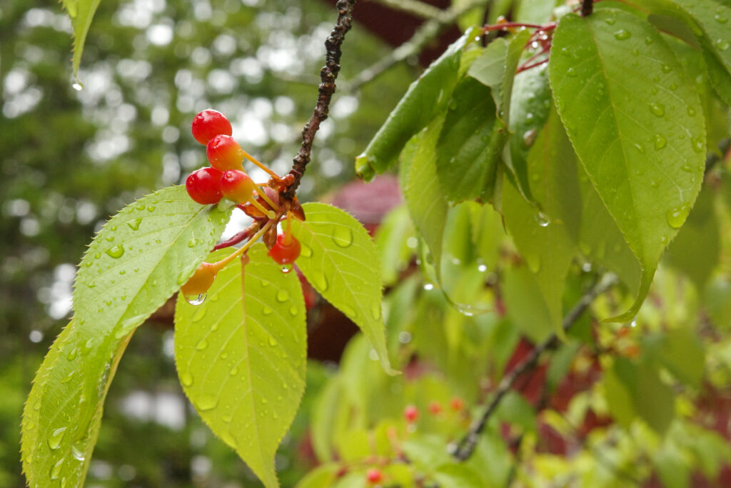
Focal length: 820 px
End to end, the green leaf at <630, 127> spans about 8.1 centimeters.
